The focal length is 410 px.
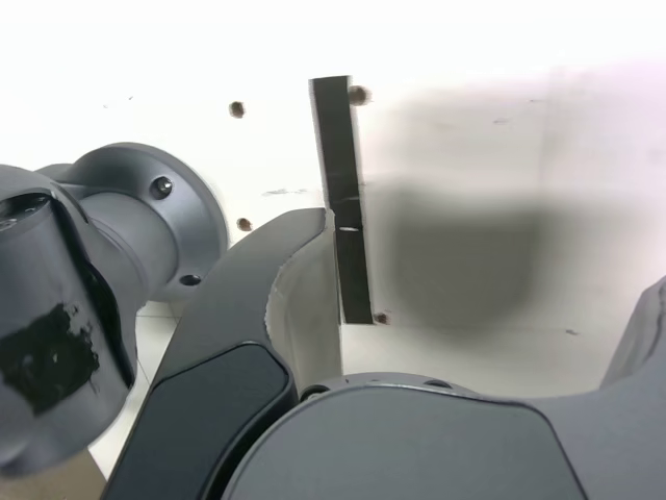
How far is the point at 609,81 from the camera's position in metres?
0.175

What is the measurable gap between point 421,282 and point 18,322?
193mm

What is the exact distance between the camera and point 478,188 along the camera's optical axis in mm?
208

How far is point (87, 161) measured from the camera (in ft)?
0.745

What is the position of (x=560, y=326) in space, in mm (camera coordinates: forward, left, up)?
(239, -137, -45)

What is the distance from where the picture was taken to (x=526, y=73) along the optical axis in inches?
7.07

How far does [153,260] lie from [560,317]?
23.2 centimetres

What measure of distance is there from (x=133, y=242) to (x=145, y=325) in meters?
0.125

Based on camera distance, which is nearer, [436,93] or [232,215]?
[436,93]

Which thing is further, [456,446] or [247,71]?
[247,71]

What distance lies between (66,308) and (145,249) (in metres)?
0.055

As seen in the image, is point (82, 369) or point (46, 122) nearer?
point (82, 369)

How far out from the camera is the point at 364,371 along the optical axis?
0.285 m

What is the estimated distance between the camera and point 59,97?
0.227 m

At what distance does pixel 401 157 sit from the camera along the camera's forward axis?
208mm

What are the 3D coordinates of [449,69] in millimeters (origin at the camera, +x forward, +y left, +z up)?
(185, -55, 83)

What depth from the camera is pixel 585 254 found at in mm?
215
